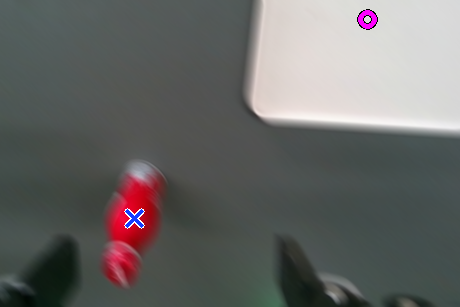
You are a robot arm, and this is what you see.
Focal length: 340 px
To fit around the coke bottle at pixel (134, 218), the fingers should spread 5.1 centimetres.
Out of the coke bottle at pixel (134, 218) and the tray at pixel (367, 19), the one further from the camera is the tray.
